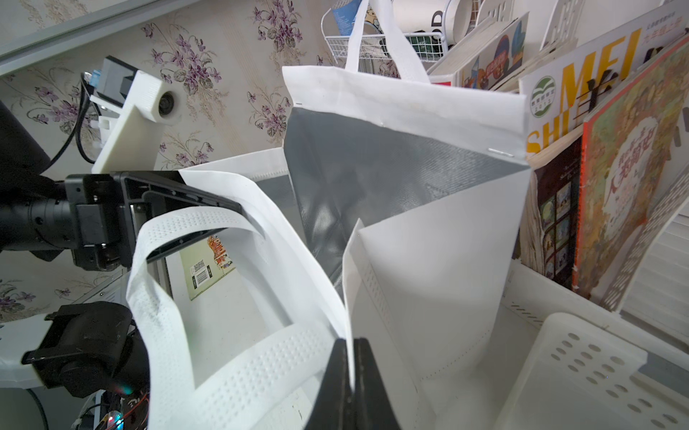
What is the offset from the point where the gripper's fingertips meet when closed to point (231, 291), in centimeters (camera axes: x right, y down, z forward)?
(-21.6, 8.5, 35.4)

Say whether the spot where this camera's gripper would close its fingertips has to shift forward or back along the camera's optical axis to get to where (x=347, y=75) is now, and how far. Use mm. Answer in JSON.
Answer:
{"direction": "forward", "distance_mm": 58}

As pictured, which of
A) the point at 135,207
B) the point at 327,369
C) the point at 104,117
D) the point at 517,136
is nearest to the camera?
the point at 327,369

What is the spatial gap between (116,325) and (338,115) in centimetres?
39.9

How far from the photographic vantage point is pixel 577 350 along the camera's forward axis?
23.3 centimetres

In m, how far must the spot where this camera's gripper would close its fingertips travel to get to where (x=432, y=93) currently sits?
0.115

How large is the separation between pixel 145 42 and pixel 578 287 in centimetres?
77.2

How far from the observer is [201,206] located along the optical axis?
0.175 metres

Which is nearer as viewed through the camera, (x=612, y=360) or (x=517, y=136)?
(x=517, y=136)

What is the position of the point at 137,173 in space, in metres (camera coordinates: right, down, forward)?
(-0.150, -0.027, 0.172)

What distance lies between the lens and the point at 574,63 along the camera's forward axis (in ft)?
0.656

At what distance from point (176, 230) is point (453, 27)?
0.426 metres

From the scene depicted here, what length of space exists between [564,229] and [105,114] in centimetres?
42.8

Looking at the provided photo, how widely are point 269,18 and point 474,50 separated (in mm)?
518

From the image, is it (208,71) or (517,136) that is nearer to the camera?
(517,136)

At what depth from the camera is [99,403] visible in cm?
33.3

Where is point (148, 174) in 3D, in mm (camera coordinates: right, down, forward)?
(-144, -27, 175)

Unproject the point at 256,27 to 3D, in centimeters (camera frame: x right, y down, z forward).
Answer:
(-21.0, -40.3, 55.8)

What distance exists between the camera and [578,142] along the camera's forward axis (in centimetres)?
21.9

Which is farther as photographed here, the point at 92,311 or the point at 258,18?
the point at 258,18

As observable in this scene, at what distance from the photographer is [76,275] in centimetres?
53.4

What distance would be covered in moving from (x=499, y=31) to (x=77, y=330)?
609mm

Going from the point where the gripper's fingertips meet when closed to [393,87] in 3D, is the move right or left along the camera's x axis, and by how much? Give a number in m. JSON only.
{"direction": "right", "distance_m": 0.025}

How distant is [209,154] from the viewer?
1.977ft

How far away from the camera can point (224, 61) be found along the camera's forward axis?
54.6 cm

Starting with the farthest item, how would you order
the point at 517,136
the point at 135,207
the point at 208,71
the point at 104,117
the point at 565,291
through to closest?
the point at 208,71 → the point at 565,291 → the point at 104,117 → the point at 135,207 → the point at 517,136

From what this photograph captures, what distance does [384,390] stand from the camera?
6.9 cm
